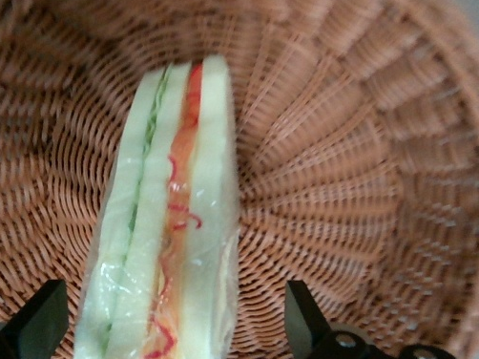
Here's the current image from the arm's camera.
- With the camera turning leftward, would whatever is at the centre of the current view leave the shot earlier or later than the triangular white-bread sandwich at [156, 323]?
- Earlier.
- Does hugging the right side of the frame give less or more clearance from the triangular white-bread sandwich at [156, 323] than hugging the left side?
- More.
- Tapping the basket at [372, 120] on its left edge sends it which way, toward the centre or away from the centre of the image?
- Away from the centre.
